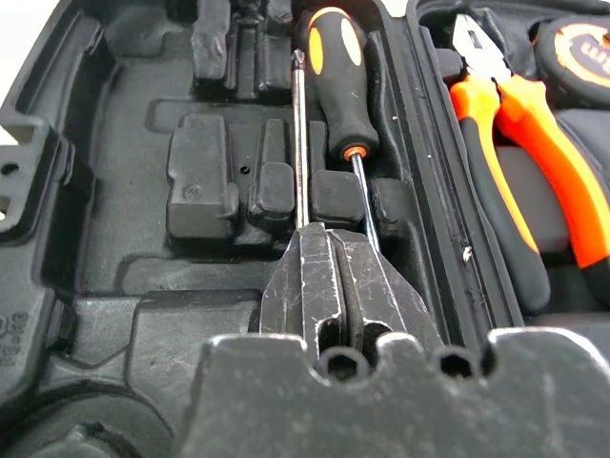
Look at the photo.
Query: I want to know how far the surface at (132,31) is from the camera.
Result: 16.6 cm
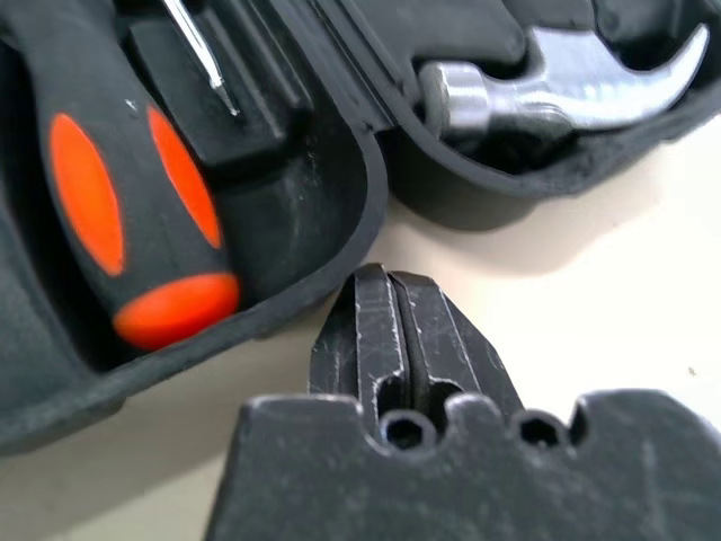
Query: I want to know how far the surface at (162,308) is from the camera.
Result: 7.2 cm
